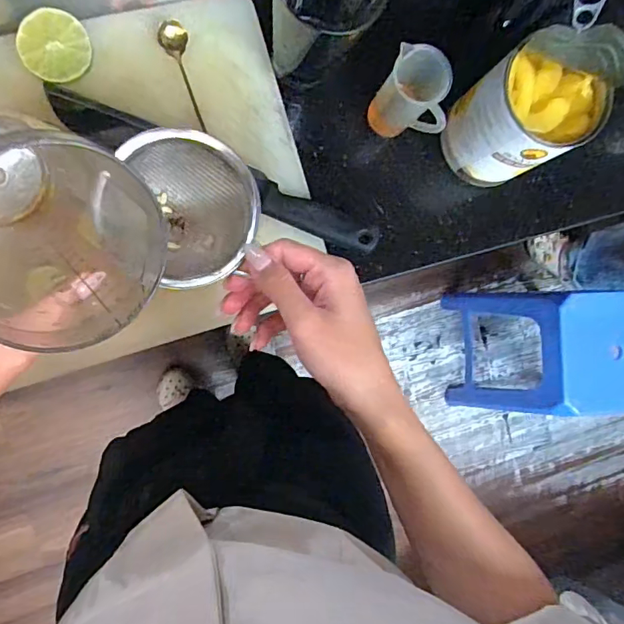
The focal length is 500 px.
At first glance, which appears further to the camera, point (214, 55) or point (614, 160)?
point (614, 160)

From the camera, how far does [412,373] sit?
143.3 centimetres

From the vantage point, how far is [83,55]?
1.387ft

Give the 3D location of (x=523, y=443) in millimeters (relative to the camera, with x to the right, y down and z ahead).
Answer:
(615, 385, 1490)

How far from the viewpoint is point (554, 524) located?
1.525 meters

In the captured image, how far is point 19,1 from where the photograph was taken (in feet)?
1.418

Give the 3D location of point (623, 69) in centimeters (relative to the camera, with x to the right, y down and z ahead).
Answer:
(23.5, -18.3, 40.1)

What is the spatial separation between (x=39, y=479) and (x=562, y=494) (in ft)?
4.850

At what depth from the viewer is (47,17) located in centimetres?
40.7

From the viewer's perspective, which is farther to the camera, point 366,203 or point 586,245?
point 586,245

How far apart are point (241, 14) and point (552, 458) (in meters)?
1.472

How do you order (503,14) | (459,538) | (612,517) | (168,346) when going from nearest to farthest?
1. (459,538)
2. (503,14)
3. (168,346)
4. (612,517)

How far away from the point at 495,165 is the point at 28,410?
3.839 ft

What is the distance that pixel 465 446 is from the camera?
1.465m

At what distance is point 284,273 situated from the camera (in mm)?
304

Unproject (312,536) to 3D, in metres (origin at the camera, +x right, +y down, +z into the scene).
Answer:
(0.000, 0.148, 0.324)

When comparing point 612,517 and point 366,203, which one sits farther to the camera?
point 612,517

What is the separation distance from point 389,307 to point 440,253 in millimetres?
863

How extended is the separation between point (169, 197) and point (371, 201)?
240mm

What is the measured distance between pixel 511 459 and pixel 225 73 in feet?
4.479

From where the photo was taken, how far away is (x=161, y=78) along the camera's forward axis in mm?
459

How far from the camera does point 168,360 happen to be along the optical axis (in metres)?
1.272

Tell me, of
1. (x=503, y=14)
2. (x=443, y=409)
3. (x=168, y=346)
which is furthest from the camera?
(x=443, y=409)
